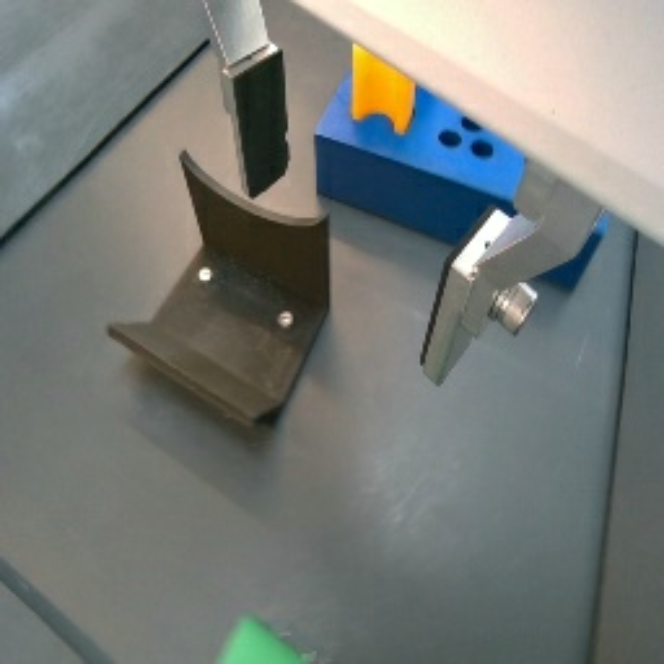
(1) Which of the surface at (27, 491) or the surface at (455, 631) is the shorter distance from the camera? Tell me briefly.
Solution: The surface at (455, 631) is in front.
(2) Where along the depth axis is the surface at (143, 618), counting from the camera? Tell me briefly.
Solution: 232 mm or so.
(3) What distance is there between the surface at (475, 84) and the surface at (569, 53)? Tell me briefly.
Solution: Roughly 15 mm in a straight line.
(4) i need the depth for the surface at (154, 265)
Tell me briefly.
Solution: About 348 mm.
(5) What's the z-distance of the surface at (32, 291) from the camera? Tell me briefly.
Solution: Estimated at 339 mm.
(6) i need the depth for the surface at (475, 84)
Tell me briefly.
Solution: It's 71 mm away.
(7) Tell me how far into the scene the surface at (569, 53) sits, measured from the camera. Tell me briefly.
Solution: Close to 61 mm.
